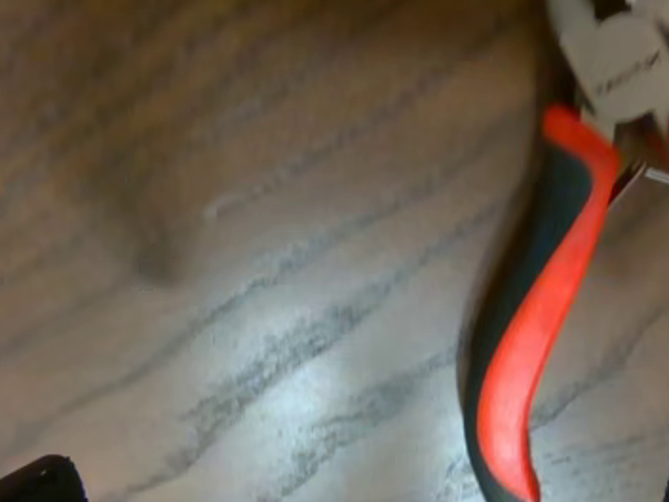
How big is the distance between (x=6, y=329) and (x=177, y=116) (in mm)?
59

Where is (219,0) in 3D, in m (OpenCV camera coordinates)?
(-0.018, -0.039, 0.099)

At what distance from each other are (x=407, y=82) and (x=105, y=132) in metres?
0.053

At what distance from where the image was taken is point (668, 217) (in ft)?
0.348

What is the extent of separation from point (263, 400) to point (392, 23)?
0.077 meters

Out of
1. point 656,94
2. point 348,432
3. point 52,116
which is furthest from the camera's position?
point 348,432

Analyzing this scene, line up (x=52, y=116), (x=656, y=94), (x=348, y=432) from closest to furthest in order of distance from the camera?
(x=656, y=94) → (x=52, y=116) → (x=348, y=432)

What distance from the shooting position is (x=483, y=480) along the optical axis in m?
0.118

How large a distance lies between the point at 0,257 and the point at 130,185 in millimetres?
31

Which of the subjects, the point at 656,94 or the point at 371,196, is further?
the point at 371,196

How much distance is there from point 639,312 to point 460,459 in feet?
0.157

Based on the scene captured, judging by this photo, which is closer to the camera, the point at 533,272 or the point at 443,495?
the point at 533,272

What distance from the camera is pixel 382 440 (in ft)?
0.426

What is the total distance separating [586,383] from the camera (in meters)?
0.120

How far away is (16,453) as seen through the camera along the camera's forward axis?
140 mm

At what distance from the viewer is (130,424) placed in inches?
5.27

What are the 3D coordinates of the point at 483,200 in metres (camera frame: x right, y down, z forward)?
(0.026, -0.009, 0.108)

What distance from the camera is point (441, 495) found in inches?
5.29

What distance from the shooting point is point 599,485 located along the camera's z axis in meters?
0.130

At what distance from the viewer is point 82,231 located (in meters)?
0.117

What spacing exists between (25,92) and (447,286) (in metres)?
0.081

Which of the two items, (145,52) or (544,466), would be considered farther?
(544,466)

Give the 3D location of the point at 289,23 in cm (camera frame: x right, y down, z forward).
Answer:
(-0.7, -3.6, 10.0)
